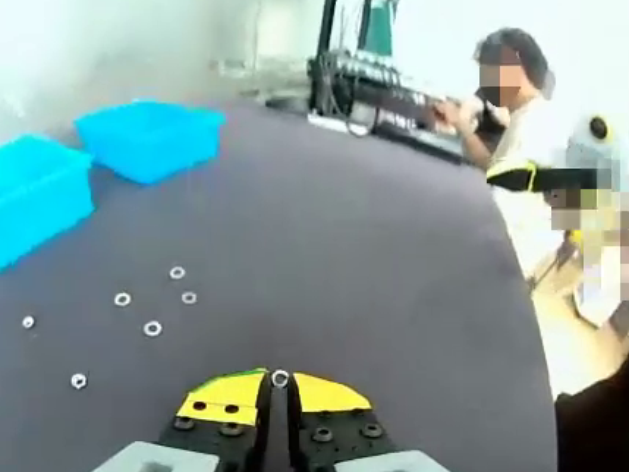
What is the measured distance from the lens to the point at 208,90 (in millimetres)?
752

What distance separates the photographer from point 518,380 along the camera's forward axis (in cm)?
16.0

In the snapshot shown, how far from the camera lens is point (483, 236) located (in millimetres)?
321

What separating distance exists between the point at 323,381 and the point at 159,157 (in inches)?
10.45

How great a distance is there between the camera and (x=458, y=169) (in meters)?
0.533

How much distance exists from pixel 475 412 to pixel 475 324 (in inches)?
2.95

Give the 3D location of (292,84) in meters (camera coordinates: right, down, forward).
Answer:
(-0.081, -0.638, 1.199)

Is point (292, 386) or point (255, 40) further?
point (255, 40)

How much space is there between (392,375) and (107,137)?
1.089 feet

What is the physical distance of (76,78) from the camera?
373mm

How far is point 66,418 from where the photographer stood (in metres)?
0.089

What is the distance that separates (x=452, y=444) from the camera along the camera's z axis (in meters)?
0.121

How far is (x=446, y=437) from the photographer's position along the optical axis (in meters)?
0.125

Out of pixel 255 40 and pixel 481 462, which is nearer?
pixel 481 462

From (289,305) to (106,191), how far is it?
21.8 centimetres

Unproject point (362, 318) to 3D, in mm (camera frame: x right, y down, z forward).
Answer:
(31, 51, 188)

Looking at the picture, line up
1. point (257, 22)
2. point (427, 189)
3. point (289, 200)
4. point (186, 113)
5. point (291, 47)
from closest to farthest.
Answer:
point (289, 200) < point (186, 113) < point (427, 189) < point (257, 22) < point (291, 47)
